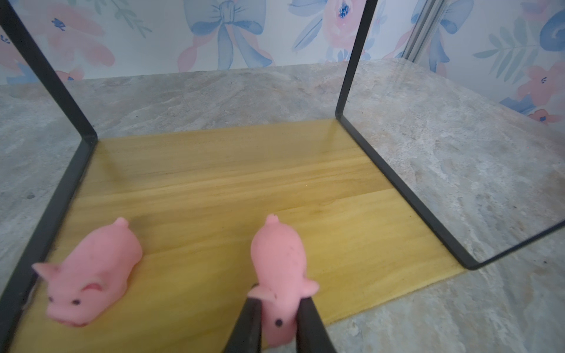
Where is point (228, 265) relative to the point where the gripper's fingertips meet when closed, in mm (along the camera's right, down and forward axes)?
(-33, 2, 38)

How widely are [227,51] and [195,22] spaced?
0.067 m

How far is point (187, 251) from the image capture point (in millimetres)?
136

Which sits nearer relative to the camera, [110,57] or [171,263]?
[171,263]

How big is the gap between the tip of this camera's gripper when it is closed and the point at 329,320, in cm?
4.6

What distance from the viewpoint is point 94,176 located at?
171 mm

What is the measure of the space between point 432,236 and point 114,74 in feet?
1.593

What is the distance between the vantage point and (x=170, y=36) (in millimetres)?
333

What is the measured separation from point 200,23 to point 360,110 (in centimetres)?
30.6

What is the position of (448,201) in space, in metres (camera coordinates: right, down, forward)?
(0.175, 0.020, 0.204)

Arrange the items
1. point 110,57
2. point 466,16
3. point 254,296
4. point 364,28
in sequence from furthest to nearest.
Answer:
point 466,16 > point 110,57 > point 364,28 > point 254,296

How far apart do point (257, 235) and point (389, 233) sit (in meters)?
0.118

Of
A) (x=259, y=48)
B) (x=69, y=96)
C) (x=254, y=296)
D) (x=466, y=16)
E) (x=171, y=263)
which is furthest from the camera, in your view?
(x=466, y=16)

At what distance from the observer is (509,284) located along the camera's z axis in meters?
0.153

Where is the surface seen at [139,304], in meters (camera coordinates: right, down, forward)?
(-0.080, 0.066, 0.114)

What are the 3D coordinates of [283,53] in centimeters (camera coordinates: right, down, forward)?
(1.1, -26.0, 43.0)

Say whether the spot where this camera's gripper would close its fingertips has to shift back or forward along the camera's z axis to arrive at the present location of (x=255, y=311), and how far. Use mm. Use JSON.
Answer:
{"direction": "back", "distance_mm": 20}

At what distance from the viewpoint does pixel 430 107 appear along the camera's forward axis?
0.345 m

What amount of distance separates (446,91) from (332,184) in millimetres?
400

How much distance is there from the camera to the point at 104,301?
0.103 metres

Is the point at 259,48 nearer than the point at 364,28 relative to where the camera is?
No

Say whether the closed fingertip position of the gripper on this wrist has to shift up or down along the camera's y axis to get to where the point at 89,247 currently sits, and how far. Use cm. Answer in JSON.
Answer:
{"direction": "up", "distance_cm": 1.7}

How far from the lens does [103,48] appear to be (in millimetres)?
309

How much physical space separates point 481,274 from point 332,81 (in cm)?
34.0

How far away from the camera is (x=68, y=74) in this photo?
31.1cm

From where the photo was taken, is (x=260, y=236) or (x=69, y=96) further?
(x=69, y=96)

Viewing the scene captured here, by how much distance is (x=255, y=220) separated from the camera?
0.513 ft
